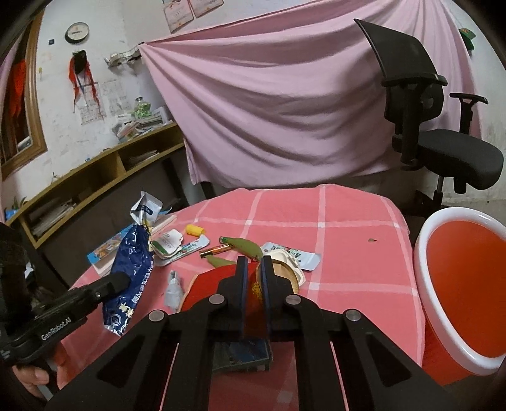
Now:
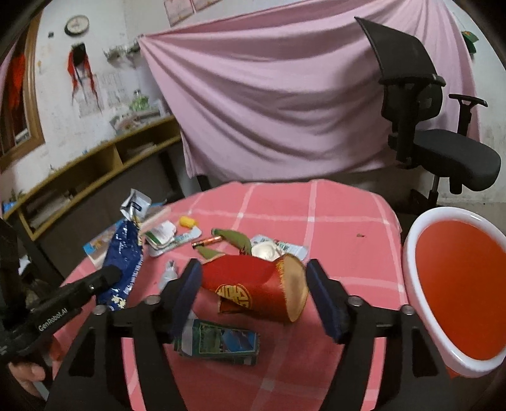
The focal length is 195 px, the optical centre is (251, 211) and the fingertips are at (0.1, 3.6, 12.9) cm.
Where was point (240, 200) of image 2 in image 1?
[248, 207]
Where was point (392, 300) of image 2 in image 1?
[406, 304]
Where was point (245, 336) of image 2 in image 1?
[254, 344]
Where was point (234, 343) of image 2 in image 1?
[245, 354]
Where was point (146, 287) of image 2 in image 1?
[153, 297]
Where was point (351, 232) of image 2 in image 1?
[363, 237]
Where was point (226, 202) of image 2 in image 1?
[233, 209]
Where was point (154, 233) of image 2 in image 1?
[160, 242]
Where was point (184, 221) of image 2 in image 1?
[190, 229]
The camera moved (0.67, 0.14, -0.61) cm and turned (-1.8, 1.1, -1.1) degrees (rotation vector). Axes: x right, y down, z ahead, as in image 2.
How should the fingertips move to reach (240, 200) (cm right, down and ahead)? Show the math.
In image 1: (248, 207)
Lens distortion: small
With the camera's turn undone = (248, 207) rotated by (1.8, -1.1, 1.1) degrees = (244, 201)
Disparity in x = 244 - 240 = 4 px, too small to triangulate
Estimated depth: about 31.7 cm
Right of the camera = (x - centre x) * depth / focal length = (240 - 251) * 31.7 / 195 = -1.8 cm
Down from the camera = (y - centre y) * depth / focal length = (200 - 211) * 31.7 / 195 = -1.8 cm
From the fingertips = (right, down, depth) - fingertips = (-1.8, -1.8, 31.7) - (0.1, 3.6, 12.9) = (-1.9, -5.4, 18.8) cm
Between the fingers? no
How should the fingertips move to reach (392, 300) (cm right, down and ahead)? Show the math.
In image 1: (406, 304)
Lens distortion: too large to triangulate
Estimated depth: about 12.4 cm
Right of the camera: about 12.5 cm
Down from the camera: about 7.9 cm
From the fingertips = (right, down, depth) - fingertips = (12.5, 7.9, 12.4) - (0.1, 3.6, 12.9) = (12.4, 4.3, -0.5) cm
Between the fingers? no
